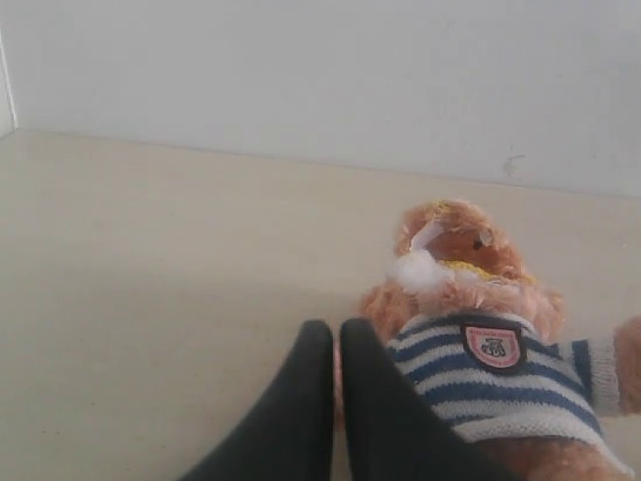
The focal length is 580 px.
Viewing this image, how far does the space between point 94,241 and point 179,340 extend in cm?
13.0

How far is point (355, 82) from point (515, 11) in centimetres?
15.6

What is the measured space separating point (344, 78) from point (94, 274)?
29.2 cm

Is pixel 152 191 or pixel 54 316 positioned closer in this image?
pixel 54 316

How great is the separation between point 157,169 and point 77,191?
3.03 inches

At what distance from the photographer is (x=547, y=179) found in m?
0.586

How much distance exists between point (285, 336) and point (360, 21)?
309 mm

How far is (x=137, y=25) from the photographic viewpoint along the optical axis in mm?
543

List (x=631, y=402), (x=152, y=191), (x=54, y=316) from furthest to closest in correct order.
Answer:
1. (x=152, y=191)
2. (x=54, y=316)
3. (x=631, y=402)

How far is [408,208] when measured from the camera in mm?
531

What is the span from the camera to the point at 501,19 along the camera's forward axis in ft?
1.670

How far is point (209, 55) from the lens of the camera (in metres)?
0.551

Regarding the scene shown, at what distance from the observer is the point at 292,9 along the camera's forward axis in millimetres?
522

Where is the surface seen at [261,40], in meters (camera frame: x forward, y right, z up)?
(0.539, -0.055, 0.188)

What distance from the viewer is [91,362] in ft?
1.088

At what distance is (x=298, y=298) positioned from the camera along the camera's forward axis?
399 mm

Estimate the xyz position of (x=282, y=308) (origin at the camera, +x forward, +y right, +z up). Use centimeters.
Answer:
(38.8, -2.5, -4.5)

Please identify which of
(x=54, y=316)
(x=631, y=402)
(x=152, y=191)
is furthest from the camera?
(x=152, y=191)

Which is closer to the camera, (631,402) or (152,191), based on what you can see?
(631,402)

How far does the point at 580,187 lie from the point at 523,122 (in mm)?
96

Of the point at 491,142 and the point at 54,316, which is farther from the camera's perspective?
the point at 491,142

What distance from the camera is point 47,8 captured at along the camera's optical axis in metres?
0.544

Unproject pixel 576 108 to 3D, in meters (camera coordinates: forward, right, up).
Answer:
(0.544, 0.244, 0.126)
